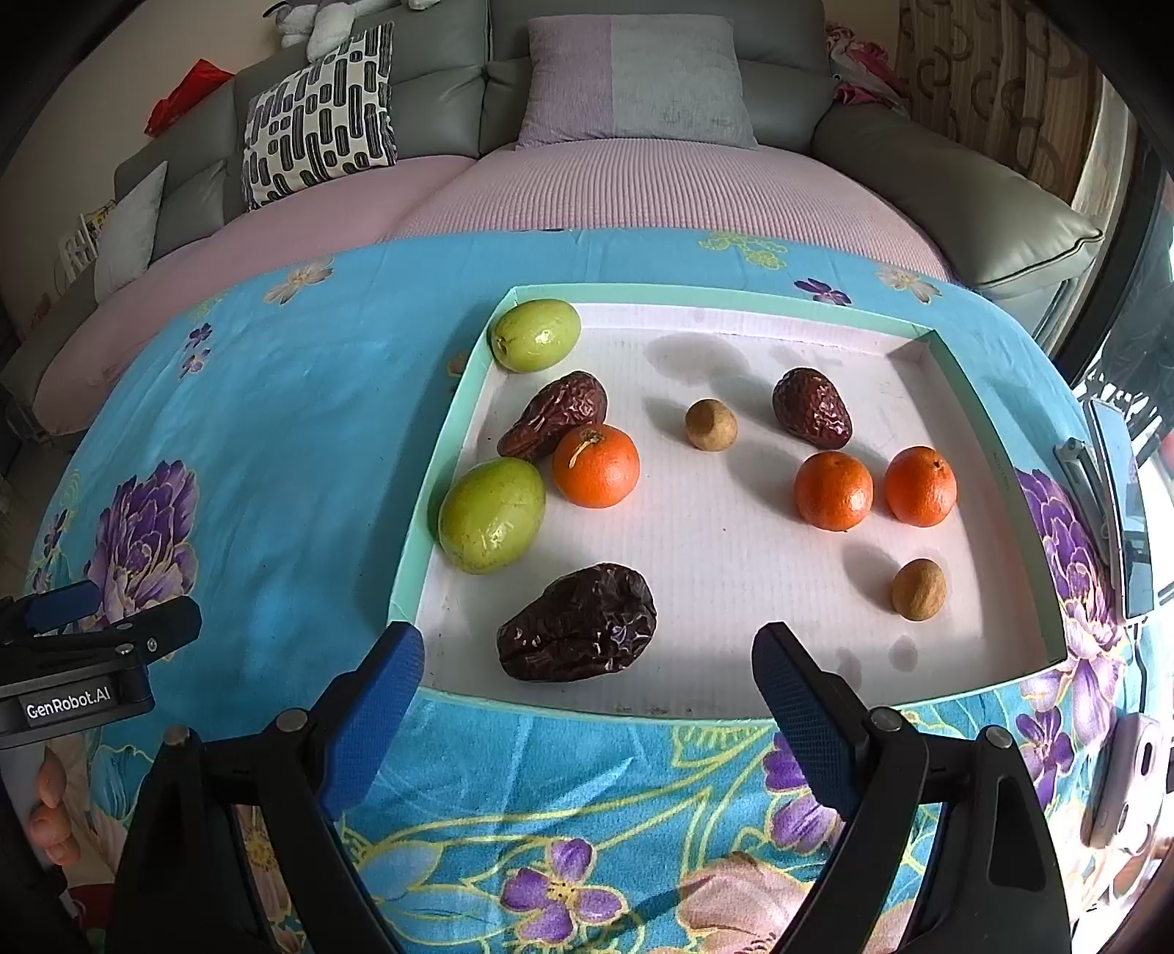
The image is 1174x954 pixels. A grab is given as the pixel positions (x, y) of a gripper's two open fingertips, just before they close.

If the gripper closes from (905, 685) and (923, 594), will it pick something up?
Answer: No

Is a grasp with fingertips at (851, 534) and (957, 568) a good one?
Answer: No

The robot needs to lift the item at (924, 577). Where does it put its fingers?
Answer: [[885, 552], [936, 641]]

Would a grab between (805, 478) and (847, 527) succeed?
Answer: No

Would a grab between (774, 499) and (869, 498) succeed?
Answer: Yes

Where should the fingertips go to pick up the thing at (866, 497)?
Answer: [[774, 466], [873, 542]]

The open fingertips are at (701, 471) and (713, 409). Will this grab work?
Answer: Yes

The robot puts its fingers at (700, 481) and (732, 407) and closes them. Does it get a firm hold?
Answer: Yes

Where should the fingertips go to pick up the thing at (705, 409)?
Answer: [[657, 426], [758, 451]]

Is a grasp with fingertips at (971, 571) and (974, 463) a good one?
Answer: No

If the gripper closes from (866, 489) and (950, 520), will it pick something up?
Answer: Yes

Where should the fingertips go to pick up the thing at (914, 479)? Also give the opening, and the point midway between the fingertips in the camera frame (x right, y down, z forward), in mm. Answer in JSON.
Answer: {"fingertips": [[869, 457], [949, 543]], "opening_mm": 61, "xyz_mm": [160, -2, 179]}

